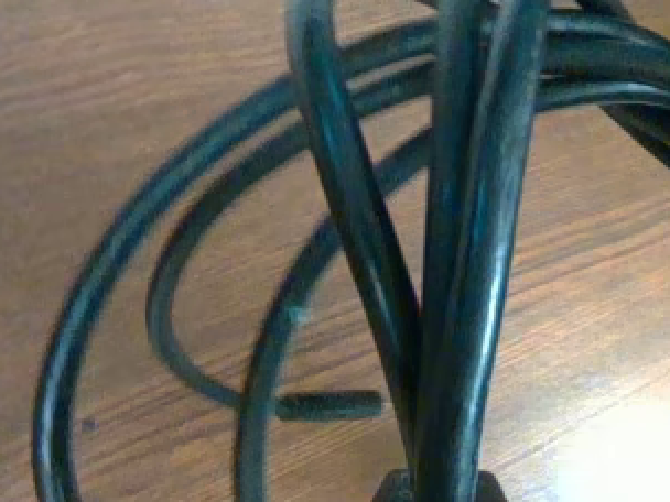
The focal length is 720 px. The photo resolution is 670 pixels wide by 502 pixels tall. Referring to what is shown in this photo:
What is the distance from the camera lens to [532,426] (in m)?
0.36

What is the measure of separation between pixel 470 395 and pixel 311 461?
0.885ft

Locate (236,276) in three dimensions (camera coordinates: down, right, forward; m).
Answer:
(0.012, -0.045, 0.351)

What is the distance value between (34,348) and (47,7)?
0.17 metres

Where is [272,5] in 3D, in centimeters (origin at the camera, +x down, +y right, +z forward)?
(-13.5, -3.3, 40.5)

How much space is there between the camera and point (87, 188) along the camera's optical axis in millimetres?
349

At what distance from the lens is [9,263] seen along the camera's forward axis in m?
0.33

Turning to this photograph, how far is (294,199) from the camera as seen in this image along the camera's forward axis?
0.37 meters

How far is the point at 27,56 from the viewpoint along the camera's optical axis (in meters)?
0.36

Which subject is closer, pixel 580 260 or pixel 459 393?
pixel 459 393

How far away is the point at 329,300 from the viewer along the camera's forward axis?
0.36 metres

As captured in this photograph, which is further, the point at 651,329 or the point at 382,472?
the point at 651,329

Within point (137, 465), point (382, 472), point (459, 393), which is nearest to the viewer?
point (459, 393)

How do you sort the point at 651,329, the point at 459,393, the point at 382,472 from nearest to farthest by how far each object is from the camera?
the point at 459,393, the point at 382,472, the point at 651,329

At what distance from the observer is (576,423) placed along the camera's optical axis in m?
0.36

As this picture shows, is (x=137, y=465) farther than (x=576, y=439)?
No

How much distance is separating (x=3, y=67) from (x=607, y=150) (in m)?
0.33

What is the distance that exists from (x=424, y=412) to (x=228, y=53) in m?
0.34

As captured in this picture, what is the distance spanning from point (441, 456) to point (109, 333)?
0.28 metres

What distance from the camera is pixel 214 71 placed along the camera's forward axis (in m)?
0.38

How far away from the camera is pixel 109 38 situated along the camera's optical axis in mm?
376

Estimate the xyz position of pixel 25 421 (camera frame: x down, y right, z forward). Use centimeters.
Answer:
(6.9, -12.3, 31.0)

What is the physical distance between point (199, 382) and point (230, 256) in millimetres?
61
